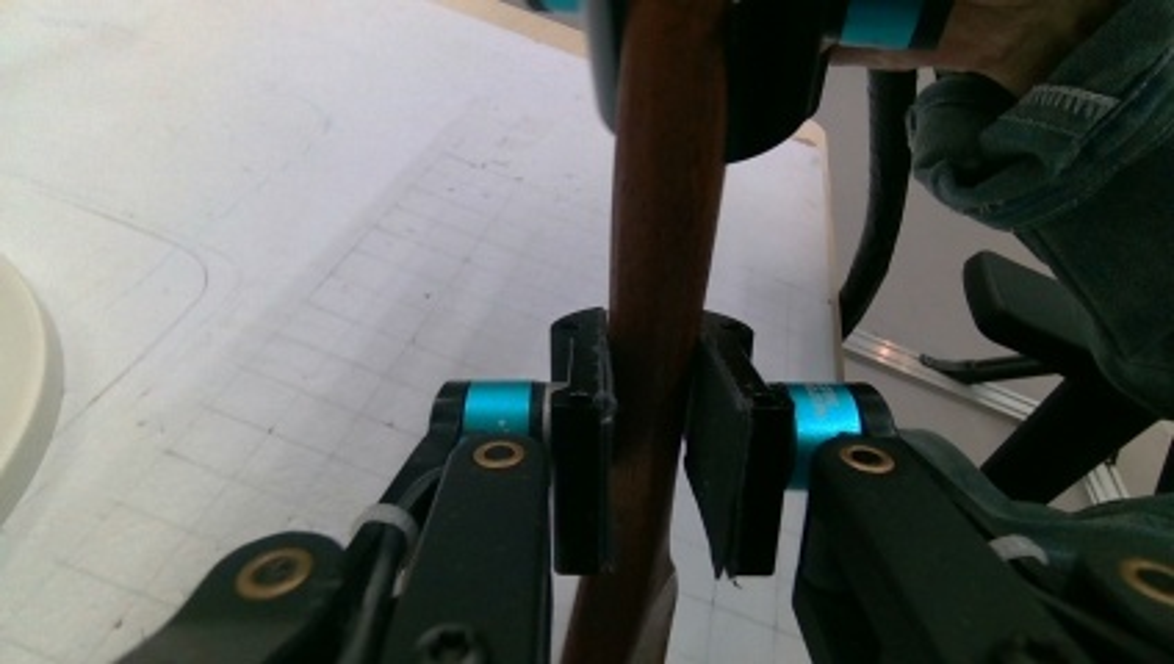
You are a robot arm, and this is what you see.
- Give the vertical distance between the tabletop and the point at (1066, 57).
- around 156 mm
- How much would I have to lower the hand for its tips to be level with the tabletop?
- around 117 mm
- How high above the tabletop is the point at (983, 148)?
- around 113 mm
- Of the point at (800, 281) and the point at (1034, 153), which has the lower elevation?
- the point at (800, 281)
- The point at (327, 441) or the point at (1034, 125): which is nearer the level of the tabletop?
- the point at (327, 441)
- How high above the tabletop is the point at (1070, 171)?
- around 123 mm
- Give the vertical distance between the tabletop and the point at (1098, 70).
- around 156 mm
